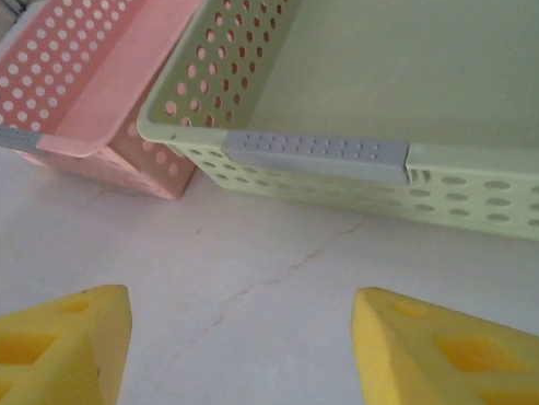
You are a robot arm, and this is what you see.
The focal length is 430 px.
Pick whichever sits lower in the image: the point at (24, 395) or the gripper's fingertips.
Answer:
In the image, the point at (24, 395) appears lower than the gripper's fingertips.
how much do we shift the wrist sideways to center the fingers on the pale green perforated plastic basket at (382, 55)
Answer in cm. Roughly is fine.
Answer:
I'd say 9 cm right.
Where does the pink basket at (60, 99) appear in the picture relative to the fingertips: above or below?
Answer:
The pink basket at (60, 99) appears above the fingertips in the picture.
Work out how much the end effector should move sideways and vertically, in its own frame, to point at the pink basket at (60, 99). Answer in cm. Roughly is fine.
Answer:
Go 18 cm left and 7 cm down.
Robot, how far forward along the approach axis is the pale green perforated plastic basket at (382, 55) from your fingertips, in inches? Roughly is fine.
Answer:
That'd be 9 in.
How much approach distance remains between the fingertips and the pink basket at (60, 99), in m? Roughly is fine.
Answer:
Roughly 0.33 m.
